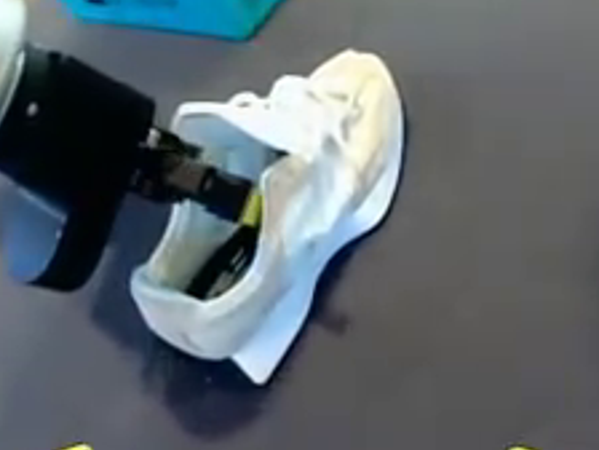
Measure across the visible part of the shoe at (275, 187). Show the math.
Real span: about 20.6 cm
Endpoints: (232, 356), (304, 78)
Apparent span = sqrt((304 - 232)^2 + (356 - 78)^2) = 287 px
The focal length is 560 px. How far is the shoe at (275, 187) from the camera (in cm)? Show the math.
Distance = focal length * real span / apparent span = 560 * 20.6 / 287 = 40.2 cm
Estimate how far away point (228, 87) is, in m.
0.574
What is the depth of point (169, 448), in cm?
41.8
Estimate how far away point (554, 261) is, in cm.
37.6
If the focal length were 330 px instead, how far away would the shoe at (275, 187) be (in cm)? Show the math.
Distance = focal length * real span / apparent span = 330 * 20.6 / 287 = 23.7 cm
